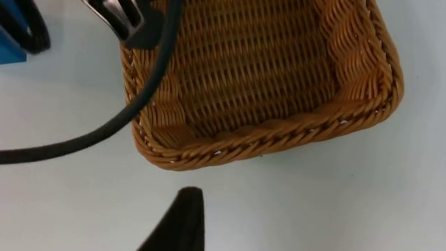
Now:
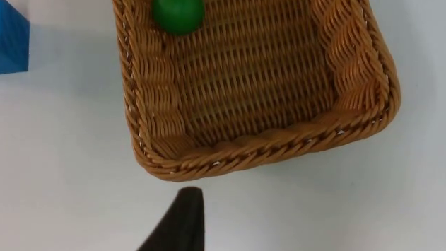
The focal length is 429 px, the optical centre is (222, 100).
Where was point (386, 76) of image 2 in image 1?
[389, 65]
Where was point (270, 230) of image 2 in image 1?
[271, 220]
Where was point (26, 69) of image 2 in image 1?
[25, 60]
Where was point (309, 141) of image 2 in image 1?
[312, 130]
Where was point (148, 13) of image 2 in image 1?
hidden
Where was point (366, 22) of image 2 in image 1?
[369, 11]
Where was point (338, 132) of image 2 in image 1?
[341, 122]
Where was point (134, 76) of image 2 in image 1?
[135, 64]
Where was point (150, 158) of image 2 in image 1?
[151, 147]
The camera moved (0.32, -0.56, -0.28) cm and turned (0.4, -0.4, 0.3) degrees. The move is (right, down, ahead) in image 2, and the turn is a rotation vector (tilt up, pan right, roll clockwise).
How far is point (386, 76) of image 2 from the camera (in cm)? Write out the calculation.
Match in image 1: (389, 65)
Lens distortion: small
Corrected for the turn = (389, 65) rotated by (-0.4, 0.4, -0.3) degrees = (392, 67)
Shift in y = 67 - 76 = -9 px, too small to triangulate
Estimated depth ≈ 30.2 cm
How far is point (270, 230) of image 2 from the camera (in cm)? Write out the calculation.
Match in image 1: (271, 220)
Lens distortion: small
Corrected for the turn = (271, 220) rotated by (-0.4, 0.4, -0.3) degrees = (275, 223)
Shift in y = 223 - 230 = -7 px, too small to triangulate
Estimated depth ≈ 34.0 cm
